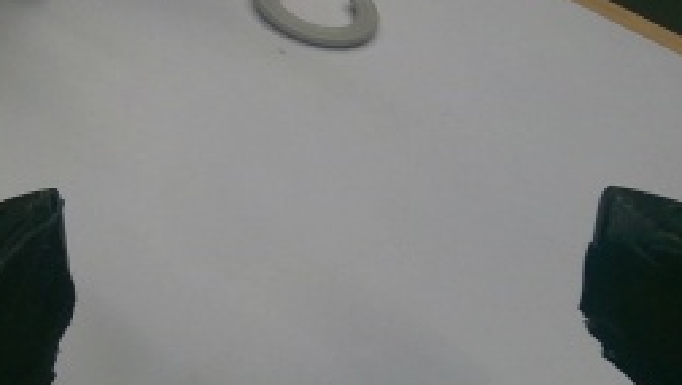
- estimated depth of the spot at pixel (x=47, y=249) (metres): 0.075
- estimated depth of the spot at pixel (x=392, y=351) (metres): 0.177
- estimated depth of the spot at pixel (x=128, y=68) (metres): 0.224
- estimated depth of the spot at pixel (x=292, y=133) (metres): 0.230
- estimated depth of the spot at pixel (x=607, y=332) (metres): 0.092
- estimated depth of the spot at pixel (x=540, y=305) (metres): 0.210
